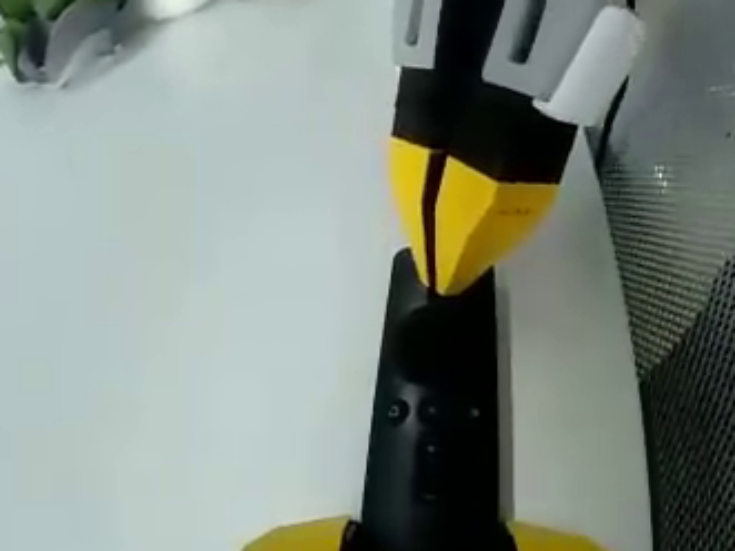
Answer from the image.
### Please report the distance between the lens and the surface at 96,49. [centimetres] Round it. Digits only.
42

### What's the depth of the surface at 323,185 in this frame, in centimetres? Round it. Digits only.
23

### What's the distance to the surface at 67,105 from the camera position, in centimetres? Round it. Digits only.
37

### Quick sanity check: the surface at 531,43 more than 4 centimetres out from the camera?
yes

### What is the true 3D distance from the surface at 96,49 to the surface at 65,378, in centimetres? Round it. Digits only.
42

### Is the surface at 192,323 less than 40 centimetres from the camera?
yes

